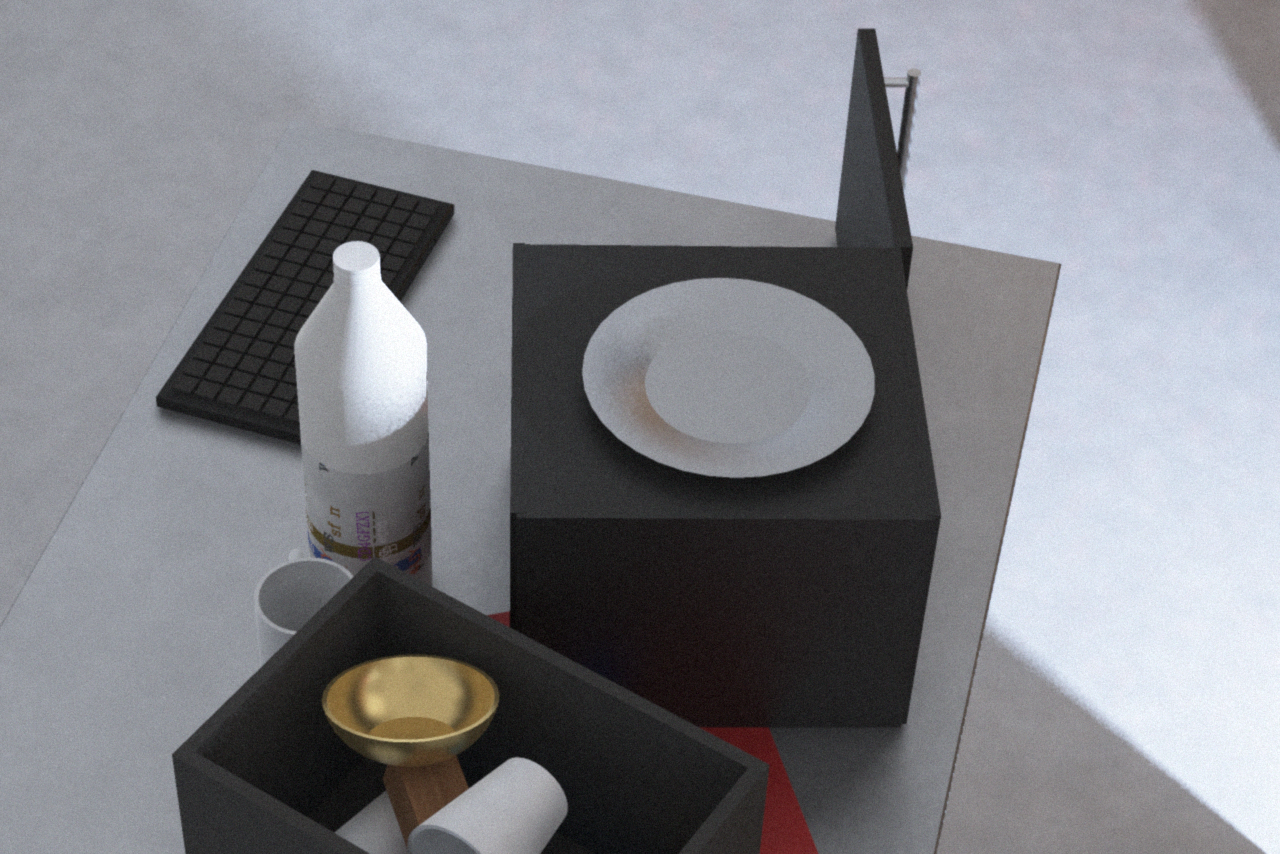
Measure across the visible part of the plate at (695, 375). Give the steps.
Actual size ~ 19.5 cm
Endpoints: (583, 367), (874, 388)
Apparent size = sqrt((874 - 583)**2 + (388 - 367)**2) = 292 px
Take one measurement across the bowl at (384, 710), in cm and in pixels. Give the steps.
Actual size ~ 10.7 cm
Endpoints: (324, 710), (495, 710)
Apparent size = 495 - 324 = 171 px
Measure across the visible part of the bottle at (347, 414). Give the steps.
Actual size ~ 8.6 cm
Endpoints: (299, 416), (427, 412)
Apparent size = sqrt((427 - 299)**2 + (416 - 412)**2) = 128 px
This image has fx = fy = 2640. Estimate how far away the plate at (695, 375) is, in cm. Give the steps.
Depth = focal length * actual size / apparent size = 2640 * 19.5 / 292 = 176.3 cm
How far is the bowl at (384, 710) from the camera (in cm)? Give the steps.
Depth = focal length * actual size / apparent size = 2640 * 10.7 / 171 = 165.2 cm
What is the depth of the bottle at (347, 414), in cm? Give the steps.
Depth = focal length * actual size / apparent size = 2640 * 8.6 / 128 = 177.4 cm
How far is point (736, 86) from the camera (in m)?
3.616
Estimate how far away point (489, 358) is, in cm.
210.8
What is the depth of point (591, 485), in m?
1.713
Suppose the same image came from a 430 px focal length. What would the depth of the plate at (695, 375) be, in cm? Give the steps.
Depth = focal length * actual size / apparent size = 430 * 19.5 / 292 = 28.7 cm
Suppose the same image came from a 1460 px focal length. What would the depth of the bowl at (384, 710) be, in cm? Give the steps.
Depth = focal length * actual size / apparent size = 1460 * 10.7 / 171 = 91.4 cm
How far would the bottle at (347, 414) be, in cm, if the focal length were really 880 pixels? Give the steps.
Depth = focal length * actual size / apparent size = 880 * 8.6 / 128 = 59.1 cm
